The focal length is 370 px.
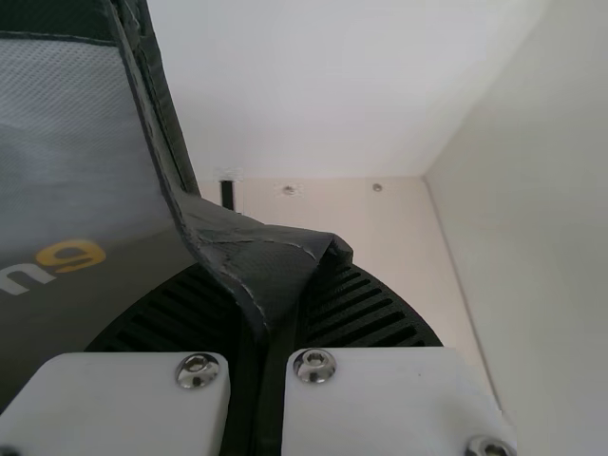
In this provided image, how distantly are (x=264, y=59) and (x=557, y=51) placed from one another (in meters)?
0.283

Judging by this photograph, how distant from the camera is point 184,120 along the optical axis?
1.429 ft

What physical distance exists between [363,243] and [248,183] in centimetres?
19.0

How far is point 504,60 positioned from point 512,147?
0.099 m

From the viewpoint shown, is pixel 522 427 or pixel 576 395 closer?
pixel 576 395

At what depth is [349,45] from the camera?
0.376m

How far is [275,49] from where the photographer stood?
369 mm

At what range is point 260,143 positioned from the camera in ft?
1.611

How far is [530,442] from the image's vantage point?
408 millimetres

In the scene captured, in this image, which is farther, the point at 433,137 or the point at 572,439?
the point at 433,137

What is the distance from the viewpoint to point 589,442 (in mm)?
341

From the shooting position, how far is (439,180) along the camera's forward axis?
0.565 m

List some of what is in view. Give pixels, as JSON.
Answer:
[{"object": "bag", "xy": [257, 261]}]

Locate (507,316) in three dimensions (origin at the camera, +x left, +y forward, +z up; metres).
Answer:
(-0.238, 0.434, -0.105)

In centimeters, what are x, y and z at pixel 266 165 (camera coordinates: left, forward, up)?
(5.5, 53.4, 8.8)

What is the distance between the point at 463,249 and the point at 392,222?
0.345 ft

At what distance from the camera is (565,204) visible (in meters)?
0.352

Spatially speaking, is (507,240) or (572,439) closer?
(572,439)
